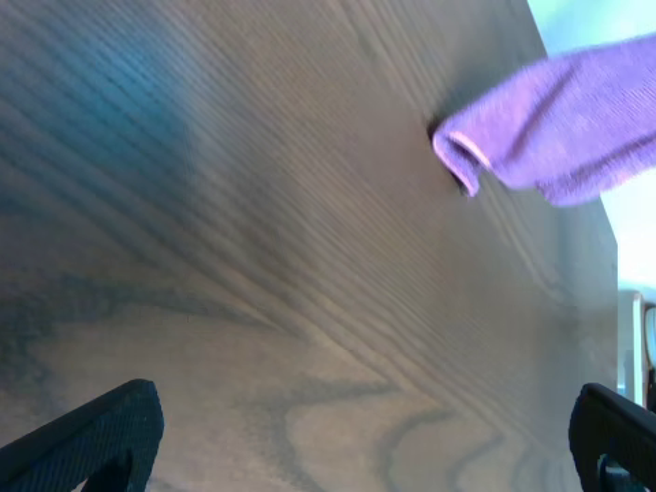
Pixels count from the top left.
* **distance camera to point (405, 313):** 292 millimetres
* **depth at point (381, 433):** 266 millimetres
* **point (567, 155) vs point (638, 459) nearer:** point (638, 459)
